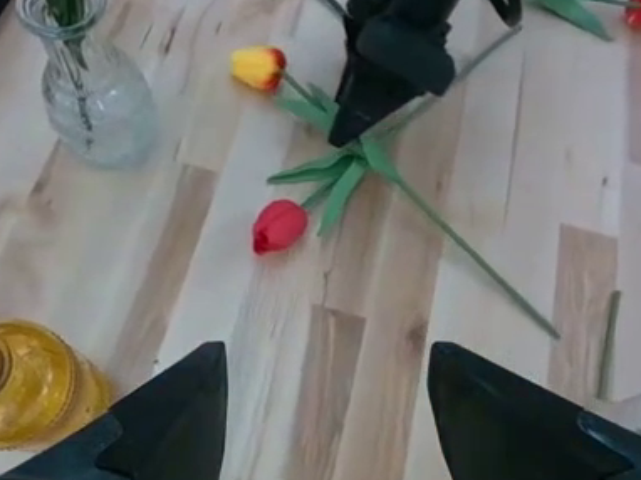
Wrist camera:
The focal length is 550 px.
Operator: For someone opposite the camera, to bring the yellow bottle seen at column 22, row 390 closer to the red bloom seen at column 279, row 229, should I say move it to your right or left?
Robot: left
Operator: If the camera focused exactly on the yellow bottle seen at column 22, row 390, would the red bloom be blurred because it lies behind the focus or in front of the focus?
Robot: behind the focus
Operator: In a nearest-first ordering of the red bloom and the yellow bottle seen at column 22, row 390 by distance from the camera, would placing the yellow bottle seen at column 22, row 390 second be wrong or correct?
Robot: wrong
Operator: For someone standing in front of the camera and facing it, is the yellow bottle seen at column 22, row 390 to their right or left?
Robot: right
